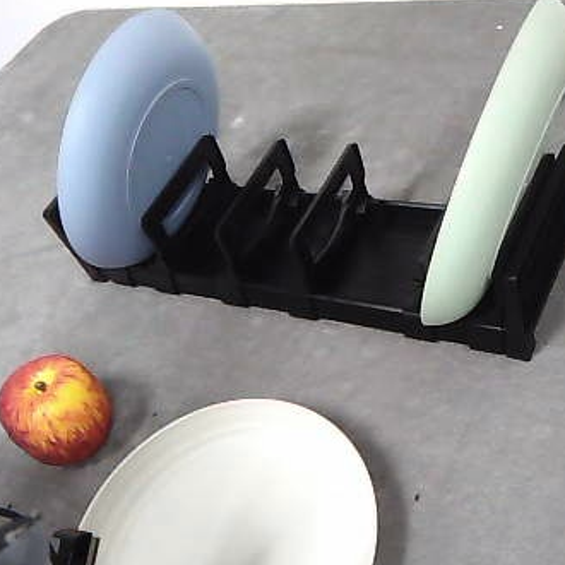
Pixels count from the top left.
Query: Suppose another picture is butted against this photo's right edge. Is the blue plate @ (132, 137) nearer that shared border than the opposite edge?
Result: no
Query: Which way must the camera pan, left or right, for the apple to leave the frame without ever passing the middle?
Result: right
